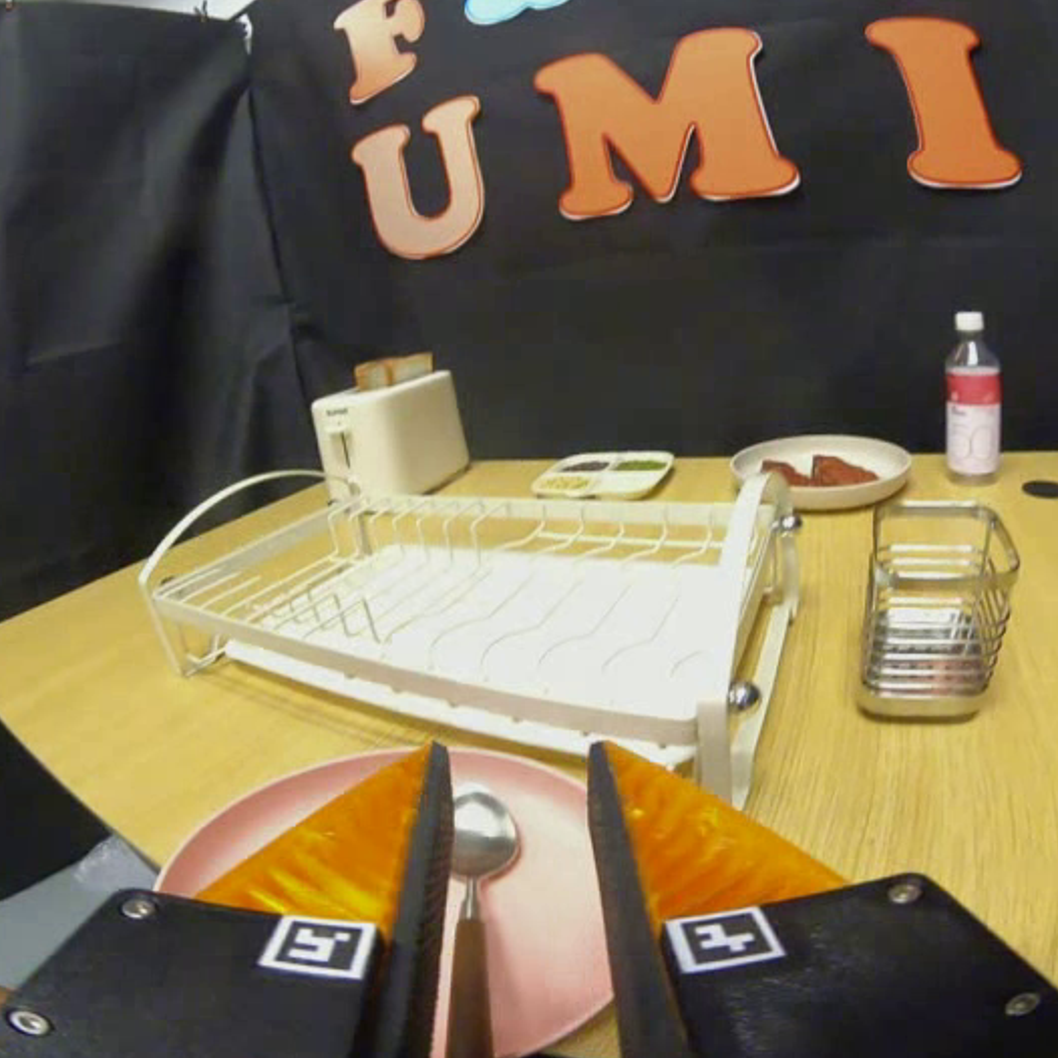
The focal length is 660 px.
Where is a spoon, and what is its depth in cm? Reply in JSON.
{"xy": [481, 839], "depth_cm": 22.7}
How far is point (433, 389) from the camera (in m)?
0.813
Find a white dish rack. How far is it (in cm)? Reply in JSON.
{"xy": [489, 608], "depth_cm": 44.8}
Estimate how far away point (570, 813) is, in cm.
23.8
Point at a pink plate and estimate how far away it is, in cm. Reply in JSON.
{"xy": [548, 934], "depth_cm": 18.2}
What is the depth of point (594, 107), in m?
0.776
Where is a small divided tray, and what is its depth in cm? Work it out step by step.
Pixel: (604, 475)
Edge pixels: (540, 475), (670, 475)
Size in pixels = 670 - 540 = 130 px
Actual size: about 15.1 cm
Distance from the camera = focal length * actual size / size in pixels = 660 * 15.1 / 130 = 76.7 cm
